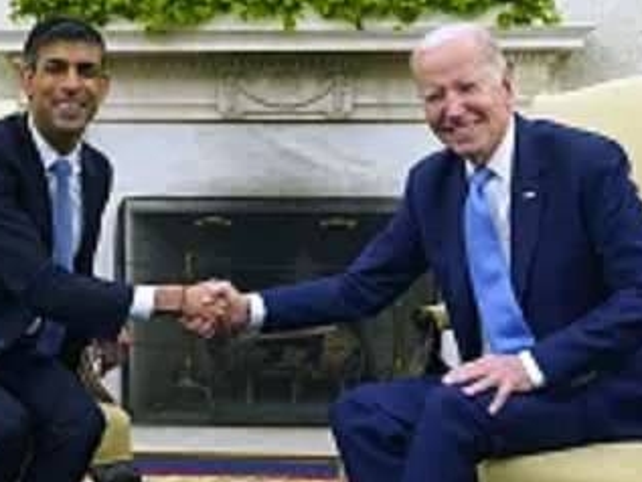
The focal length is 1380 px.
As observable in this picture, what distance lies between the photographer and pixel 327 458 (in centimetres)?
493

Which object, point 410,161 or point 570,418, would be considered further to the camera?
point 410,161

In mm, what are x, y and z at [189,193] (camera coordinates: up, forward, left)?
(181, 5248, 500)

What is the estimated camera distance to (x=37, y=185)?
118 inches

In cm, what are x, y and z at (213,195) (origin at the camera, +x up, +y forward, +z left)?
(17, 525, 41)

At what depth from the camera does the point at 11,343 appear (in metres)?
2.93

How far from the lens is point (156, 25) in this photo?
4.93 m

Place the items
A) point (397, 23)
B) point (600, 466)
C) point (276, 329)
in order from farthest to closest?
point (397, 23)
point (276, 329)
point (600, 466)

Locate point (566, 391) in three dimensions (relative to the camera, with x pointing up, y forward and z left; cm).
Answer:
(-29, 263, -46)

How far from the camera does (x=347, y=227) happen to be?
527 centimetres

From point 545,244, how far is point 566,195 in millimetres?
106

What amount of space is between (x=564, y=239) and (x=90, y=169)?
43.6 inches

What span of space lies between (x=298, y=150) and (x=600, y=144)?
2.52 m

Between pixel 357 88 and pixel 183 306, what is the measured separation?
218 cm

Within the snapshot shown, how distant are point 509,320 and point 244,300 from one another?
653mm

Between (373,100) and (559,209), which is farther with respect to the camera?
(373,100)

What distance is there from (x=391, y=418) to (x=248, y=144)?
266 centimetres

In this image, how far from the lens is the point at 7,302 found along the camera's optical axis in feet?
9.77

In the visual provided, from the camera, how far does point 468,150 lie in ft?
9.00

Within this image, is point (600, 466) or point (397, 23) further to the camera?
point (397, 23)

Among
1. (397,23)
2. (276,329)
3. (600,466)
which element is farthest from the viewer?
(397,23)

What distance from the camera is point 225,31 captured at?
4930mm

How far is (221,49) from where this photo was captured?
4.97 meters
